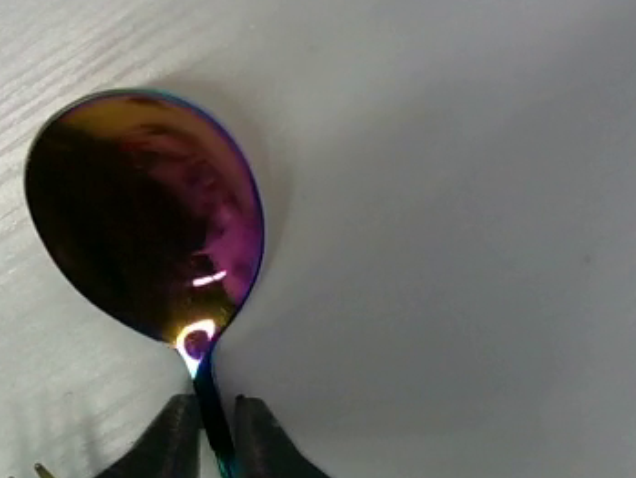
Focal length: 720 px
<question>How far off is the spoon located at (146, 216) from whoever took this picture?</question>
<answer>about 0.124 meters</answer>
<question>Range to the surface at (190, 6)?</question>
<answer>about 0.127 meters</answer>
<question>Based on this photo, what's the distance between the spoon located at (146, 216) and the surface at (245, 15)?</question>
<answer>about 0.039 meters</answer>
<question>What's the camera depth reading for the surface at (370, 420)?</question>
<answer>about 0.148 meters</answer>
<question>What depth would a depth sensor at the camera report for the surface at (161, 157)?</question>
<answer>about 0.122 meters</answer>
<question>What's the depth to the surface at (381, 192)?</question>
<answer>about 0.138 meters</answer>
